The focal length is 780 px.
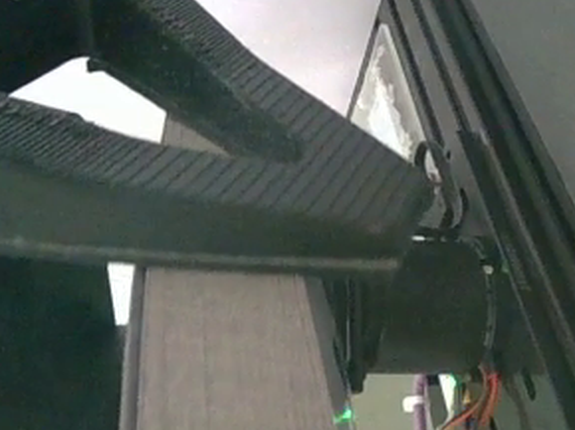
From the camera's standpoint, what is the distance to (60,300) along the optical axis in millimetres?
152

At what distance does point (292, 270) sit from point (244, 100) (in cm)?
2.6

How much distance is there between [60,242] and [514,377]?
0.923 feet

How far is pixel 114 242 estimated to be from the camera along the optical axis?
84mm

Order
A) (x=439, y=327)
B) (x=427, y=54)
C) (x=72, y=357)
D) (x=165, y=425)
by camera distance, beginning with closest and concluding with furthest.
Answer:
(x=165, y=425)
(x=72, y=357)
(x=439, y=327)
(x=427, y=54)

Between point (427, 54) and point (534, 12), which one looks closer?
point (534, 12)

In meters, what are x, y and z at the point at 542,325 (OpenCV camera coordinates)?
(0.104, 0.046, 0.311)

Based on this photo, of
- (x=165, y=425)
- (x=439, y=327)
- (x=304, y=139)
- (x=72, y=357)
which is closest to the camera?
(x=165, y=425)

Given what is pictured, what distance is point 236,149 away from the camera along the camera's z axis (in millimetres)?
101

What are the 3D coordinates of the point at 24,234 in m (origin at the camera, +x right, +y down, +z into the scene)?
(-0.027, 0.002, 0.085)

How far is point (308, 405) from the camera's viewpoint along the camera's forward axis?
7.0cm

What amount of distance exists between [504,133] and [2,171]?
32.9 centimetres

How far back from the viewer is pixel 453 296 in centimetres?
33.7

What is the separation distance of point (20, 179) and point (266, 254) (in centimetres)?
2.6

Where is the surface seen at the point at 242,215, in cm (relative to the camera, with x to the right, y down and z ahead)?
(-0.4, 0.0, 8.2)

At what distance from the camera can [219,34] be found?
107mm

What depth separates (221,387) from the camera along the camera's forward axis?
72 millimetres

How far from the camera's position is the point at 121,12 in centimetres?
11.1

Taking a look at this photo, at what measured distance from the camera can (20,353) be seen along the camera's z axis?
0.145 meters

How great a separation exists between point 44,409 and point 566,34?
26.7cm

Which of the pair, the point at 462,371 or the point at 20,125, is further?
the point at 462,371

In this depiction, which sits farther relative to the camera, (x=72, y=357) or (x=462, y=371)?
(x=462, y=371)
